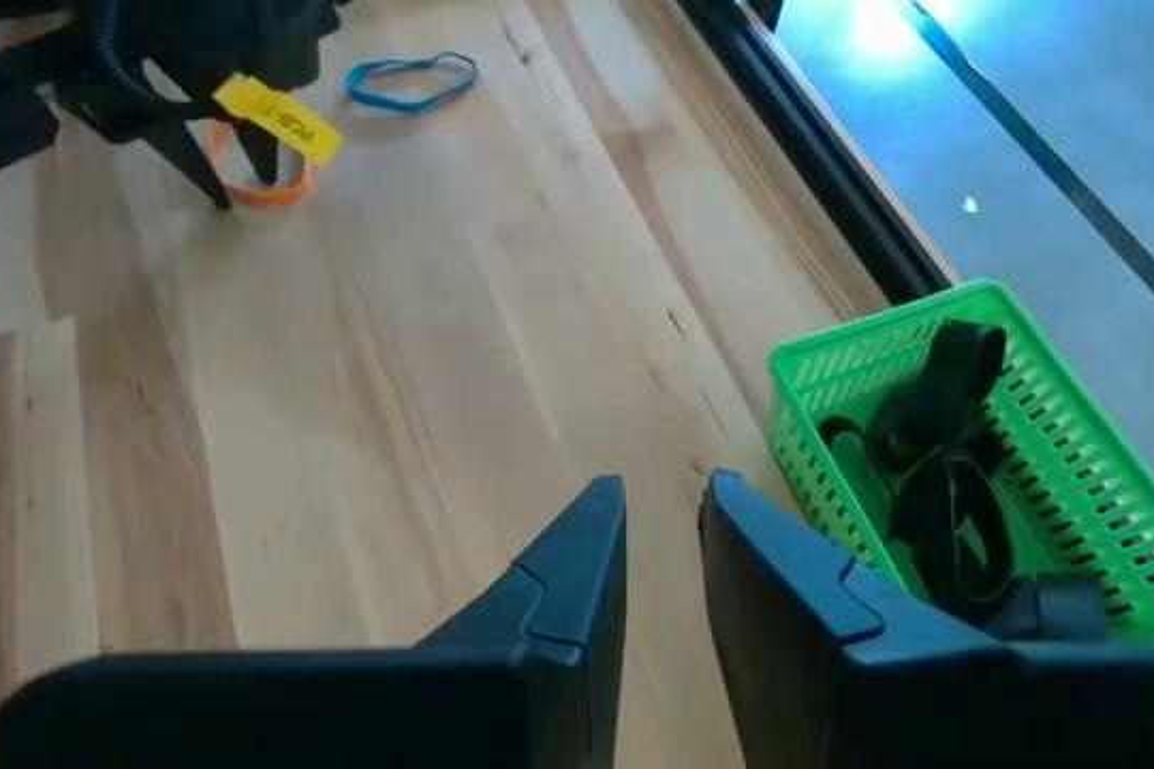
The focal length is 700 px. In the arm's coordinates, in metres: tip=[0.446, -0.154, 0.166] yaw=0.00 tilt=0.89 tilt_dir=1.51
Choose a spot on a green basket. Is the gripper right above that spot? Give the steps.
Green basket: pixel (1075, 503)
Spot straight below the gripper: (602, 668)
Gap right in the picture ≈ 0.185 m
Gap up in the picture ≈ 0.058 m
Picture right, in the arm's axes = (cos(yaw), sin(yaw)) = (cos(0.00), sin(0.00)) = (1.000, 0.000)
Picture up, in the arm's axes = (-sin(yaw), cos(yaw)) = (0.000, 1.000)
Move = gap right * picture right + gap up * picture up = 0.185 * (1.000, 0.000) + 0.058 * (0.000, 1.000) = (0.185, 0.058) m
Goal = tip + move = (0.446, -0.154) + (0.185, 0.058) = (0.631, -0.096) m
Length of the move = sqrt(0.185^2 + 0.058^2) = 0.194 m
Lined up (within 0.02 m)? 0.194 >= 0.02, so no
